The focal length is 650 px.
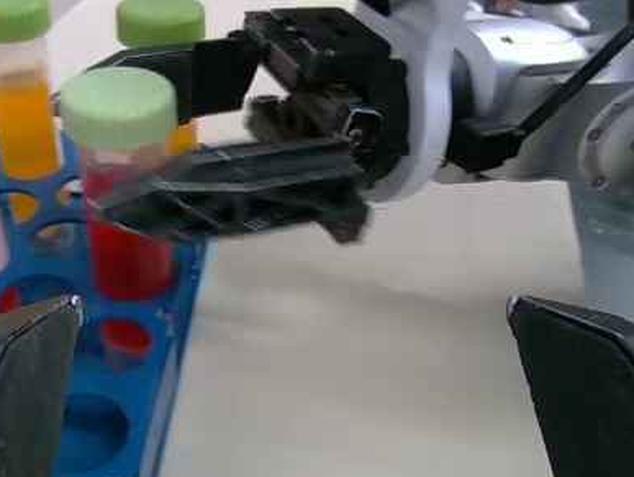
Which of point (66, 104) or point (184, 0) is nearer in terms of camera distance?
point (66, 104)

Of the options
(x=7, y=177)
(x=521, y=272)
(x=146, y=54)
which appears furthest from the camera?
(x=521, y=272)

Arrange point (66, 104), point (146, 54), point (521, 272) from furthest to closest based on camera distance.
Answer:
point (521, 272) → point (146, 54) → point (66, 104)

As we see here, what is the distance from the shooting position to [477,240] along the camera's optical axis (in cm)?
35.1

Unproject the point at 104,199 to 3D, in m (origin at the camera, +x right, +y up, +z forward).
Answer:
(-0.064, 0.012, 0.190)

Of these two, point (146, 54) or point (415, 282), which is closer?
point (146, 54)

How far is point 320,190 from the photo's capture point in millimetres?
200

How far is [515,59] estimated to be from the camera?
0.23 m

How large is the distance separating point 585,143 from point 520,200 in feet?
0.45

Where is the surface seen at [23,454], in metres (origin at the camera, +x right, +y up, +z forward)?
(-0.035, -0.026, 0.073)

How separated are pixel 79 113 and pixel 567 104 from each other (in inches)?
6.62

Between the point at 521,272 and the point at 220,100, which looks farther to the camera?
the point at 521,272

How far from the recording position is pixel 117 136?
7.02 inches

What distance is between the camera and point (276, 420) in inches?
9.48

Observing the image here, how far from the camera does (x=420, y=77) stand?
0.689 ft

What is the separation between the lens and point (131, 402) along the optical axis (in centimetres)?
18.7

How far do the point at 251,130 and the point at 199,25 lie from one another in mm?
45

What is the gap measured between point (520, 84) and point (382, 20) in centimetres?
5.4

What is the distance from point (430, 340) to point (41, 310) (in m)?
0.22

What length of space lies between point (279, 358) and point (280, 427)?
0.04 meters

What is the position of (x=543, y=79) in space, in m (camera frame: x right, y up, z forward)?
(0.077, 0.055, 0.238)

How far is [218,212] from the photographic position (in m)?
0.19

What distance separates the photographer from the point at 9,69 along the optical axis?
246 mm
